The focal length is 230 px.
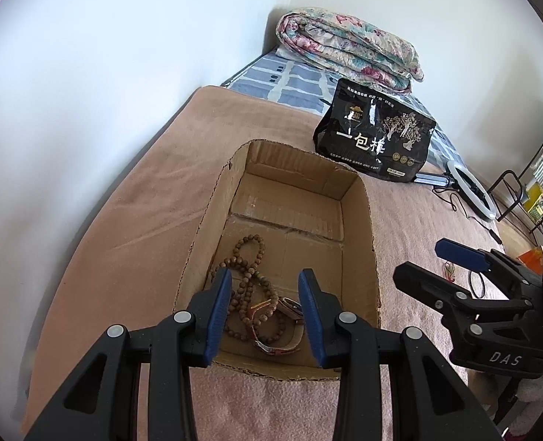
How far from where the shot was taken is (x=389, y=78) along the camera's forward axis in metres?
0.84

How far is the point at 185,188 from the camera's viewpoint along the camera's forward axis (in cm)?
29.3

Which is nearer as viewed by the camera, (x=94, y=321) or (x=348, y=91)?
(x=94, y=321)

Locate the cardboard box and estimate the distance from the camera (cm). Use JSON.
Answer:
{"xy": [359, 190], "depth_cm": 29.0}

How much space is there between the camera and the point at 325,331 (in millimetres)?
72

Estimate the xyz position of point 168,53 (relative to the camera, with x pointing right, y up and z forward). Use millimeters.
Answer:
(-174, 285, 281)

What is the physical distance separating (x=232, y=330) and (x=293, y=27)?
1.10 metres

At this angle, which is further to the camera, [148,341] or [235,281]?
[235,281]

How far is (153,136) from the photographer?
353 millimetres

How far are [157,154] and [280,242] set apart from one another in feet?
0.77

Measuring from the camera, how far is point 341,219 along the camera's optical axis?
12.50 inches

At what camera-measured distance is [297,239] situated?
28.2 centimetres

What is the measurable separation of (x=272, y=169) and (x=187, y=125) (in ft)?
0.64

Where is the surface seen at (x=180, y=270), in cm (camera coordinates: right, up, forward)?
(-9.8, -5.5, 22.9)

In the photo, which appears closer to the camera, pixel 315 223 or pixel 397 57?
pixel 315 223

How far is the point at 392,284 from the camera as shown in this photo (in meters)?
0.28

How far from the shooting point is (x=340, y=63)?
2.765 feet

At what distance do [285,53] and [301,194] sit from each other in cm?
89.7
